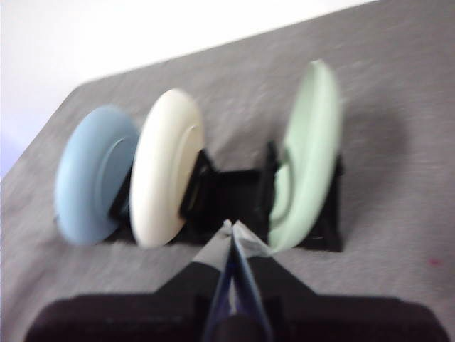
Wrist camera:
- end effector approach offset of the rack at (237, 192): 12.6 inches.
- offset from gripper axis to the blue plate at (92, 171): Left: 6.9 inches, down: 2.9 inches.
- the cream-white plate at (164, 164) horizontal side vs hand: Left.
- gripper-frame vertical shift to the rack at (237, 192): Down: 5.0 inches.
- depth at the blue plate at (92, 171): 15.7 inches.
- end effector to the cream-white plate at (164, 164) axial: 7.8 inches.
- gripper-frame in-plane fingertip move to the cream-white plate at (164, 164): Left: 2.7 inches, down: 1.6 inches.
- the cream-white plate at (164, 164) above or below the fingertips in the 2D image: Above.
